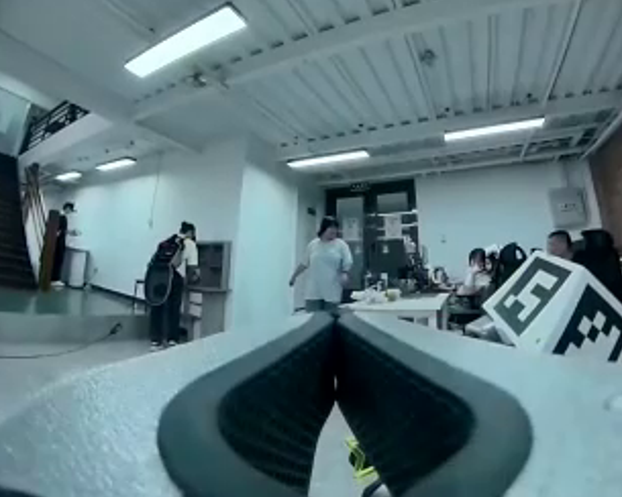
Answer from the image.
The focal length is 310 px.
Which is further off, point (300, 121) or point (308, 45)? Point (300, 121).
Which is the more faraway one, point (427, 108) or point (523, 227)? Point (523, 227).
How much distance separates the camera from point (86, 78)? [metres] Around 2.84 m.
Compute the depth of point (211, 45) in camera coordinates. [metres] Around 2.39 m.
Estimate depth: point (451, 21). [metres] Around 1.73 m.
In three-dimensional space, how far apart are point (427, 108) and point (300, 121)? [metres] Around 1.70 m.
